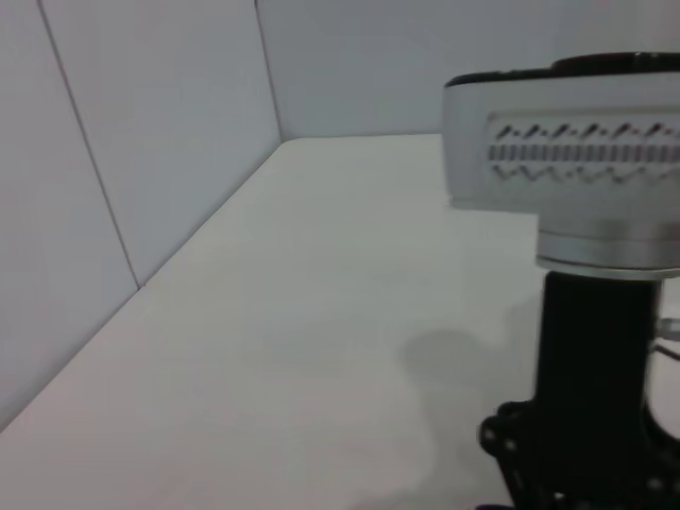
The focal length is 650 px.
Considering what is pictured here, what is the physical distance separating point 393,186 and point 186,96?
0.246m

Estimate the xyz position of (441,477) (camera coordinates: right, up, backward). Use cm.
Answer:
(6.3, -12.9, -38.1)

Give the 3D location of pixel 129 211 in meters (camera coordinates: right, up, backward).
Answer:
(-0.185, 0.042, -0.590)

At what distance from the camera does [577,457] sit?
0.270m

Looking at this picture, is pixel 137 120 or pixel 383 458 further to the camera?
pixel 137 120

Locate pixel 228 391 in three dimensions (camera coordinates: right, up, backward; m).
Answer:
(-0.075, -0.097, -0.471)

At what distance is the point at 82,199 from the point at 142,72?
0.142m

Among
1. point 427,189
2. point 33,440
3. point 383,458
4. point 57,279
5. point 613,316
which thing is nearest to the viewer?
point 613,316

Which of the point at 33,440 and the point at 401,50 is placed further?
the point at 401,50

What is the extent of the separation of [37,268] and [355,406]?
0.856 ft

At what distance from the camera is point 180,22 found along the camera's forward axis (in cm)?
65.2

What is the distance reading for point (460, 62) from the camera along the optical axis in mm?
794

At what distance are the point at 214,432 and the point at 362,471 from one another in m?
0.108

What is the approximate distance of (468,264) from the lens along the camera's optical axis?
22.77 inches

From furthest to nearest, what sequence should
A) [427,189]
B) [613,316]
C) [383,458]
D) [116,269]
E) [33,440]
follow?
[427,189]
[116,269]
[33,440]
[383,458]
[613,316]

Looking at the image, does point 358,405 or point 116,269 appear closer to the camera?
point 358,405

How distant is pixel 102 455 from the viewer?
17.04 inches

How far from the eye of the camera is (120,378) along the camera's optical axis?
0.501m

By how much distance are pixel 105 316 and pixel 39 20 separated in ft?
0.796

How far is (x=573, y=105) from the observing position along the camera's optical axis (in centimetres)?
23.2

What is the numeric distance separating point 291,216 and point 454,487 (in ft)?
1.292

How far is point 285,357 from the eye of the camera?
1.627ft

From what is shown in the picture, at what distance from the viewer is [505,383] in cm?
44.3
